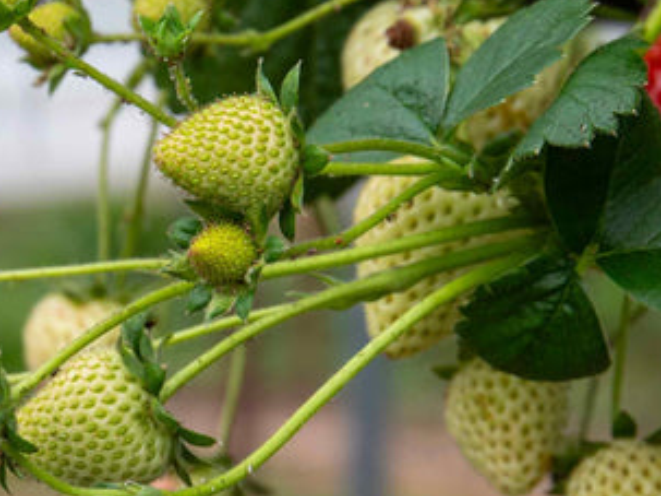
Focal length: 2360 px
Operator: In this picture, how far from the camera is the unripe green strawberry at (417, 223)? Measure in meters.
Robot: 0.487 m
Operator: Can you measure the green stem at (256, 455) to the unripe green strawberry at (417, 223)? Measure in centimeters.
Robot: 8.9 cm
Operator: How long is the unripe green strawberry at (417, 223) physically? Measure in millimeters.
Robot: 41 mm
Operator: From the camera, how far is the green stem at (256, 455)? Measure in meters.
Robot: 0.416 m
